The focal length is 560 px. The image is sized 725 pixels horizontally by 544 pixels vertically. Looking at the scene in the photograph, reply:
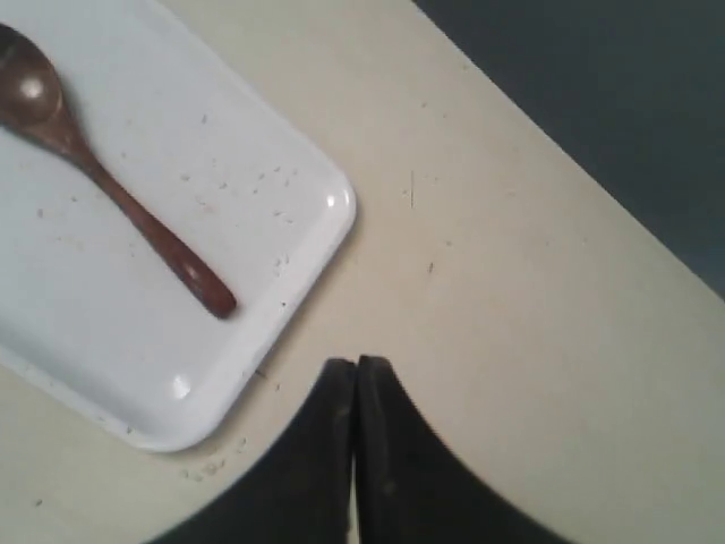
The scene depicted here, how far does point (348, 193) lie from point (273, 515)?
0.957 ft

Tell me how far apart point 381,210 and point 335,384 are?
272 millimetres

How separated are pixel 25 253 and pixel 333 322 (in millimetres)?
162

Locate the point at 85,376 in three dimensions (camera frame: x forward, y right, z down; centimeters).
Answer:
(26.2, -12.8, 5.9)

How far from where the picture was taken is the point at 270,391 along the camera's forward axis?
12.02 inches

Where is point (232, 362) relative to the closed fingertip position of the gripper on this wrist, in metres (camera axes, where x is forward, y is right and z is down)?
(0.174, -0.067, 0.027)

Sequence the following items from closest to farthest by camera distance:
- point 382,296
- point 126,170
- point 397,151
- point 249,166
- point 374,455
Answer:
1. point 374,455
2. point 126,170
3. point 249,166
4. point 382,296
5. point 397,151

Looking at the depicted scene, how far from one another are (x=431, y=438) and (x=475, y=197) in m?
0.341

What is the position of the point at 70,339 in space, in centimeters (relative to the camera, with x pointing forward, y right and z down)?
(26.3, -13.5, 4.2)

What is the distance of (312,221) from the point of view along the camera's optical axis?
337 millimetres

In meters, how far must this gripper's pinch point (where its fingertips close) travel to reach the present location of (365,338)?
0.222

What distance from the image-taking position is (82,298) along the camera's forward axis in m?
0.269

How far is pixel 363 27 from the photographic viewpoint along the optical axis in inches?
15.49

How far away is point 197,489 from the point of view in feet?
0.910

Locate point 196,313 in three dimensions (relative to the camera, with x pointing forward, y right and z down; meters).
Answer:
(0.293, -0.086, 0.034)

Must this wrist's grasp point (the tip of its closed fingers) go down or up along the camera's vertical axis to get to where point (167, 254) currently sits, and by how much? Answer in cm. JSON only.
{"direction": "up", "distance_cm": 2.9}

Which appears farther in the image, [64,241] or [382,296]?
[382,296]

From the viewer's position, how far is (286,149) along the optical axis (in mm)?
340

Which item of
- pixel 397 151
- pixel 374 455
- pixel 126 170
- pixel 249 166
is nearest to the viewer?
pixel 374 455

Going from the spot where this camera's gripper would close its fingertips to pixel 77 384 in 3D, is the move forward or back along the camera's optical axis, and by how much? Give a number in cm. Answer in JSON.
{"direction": "forward", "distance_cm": 13.9}

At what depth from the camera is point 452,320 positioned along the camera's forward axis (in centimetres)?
37.5

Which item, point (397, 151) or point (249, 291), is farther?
point (397, 151)

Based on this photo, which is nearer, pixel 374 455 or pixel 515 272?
pixel 374 455

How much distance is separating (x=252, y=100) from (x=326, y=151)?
0.055 m

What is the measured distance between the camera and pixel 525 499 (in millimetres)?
369

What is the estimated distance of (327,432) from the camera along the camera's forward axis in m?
0.085

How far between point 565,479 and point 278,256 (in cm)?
25.4
